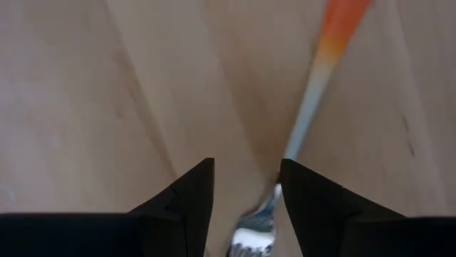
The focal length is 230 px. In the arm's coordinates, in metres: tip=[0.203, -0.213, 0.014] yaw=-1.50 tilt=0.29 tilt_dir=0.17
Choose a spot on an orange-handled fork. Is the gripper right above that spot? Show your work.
Orange-handled fork: pixel (313, 93)
Going straight down, the gripper lands at: (248, 160)
Offset right in the image ≈ 0.037 m
Offset up in the image ≈ 0.038 m
Image right, in the arm's axes = (cos(yaw), sin(yaw)) = (cos(-1.50), sin(-1.50)) = (0.071, -0.997)
Image up, in the arm's axes = (-sin(yaw), cos(yaw)) = (0.997, 0.071)
Move = offset right · image right + offset up · image up = 0.037 · (0.071, -0.997) + 0.038 · (0.997, 0.071) = (0.041, -0.034) m
Goal = tip + move = (0.203, -0.213) + (0.041, -0.034) = (0.244, -0.247) m
Distance to move = √(0.041² + (-0.034)²) = 0.053 m
Lined up (within 0.02 m)? 0.053 ≥ 0.02, so no
